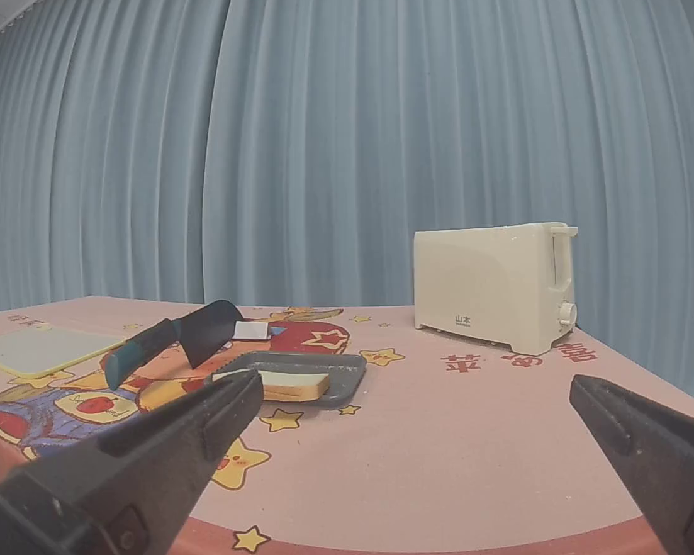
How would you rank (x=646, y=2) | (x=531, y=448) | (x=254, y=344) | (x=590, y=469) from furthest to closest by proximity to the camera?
(x=646, y=2)
(x=254, y=344)
(x=531, y=448)
(x=590, y=469)

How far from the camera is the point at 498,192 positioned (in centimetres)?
104.6

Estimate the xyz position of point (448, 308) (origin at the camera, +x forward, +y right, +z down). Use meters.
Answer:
(0.442, 0.138, 0.045)

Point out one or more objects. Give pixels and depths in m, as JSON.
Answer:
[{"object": "knife", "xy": [170, 335], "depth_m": 0.356}]

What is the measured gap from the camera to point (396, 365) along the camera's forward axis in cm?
36.8

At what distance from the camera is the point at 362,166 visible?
1131 mm

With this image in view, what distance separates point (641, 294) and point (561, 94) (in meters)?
0.857

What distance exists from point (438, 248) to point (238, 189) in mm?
1059

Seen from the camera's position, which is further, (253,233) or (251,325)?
(253,233)

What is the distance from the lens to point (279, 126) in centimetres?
122.2

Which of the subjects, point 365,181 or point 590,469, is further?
point 365,181

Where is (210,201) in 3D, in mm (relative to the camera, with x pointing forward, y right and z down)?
(1256, -546, -283)

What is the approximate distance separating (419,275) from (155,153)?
1407mm

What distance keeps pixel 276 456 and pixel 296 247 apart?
1.051 meters

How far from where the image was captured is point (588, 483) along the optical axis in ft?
0.486

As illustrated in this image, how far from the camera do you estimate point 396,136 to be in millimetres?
1090

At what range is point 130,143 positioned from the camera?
54.17 inches

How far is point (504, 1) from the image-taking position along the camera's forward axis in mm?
882
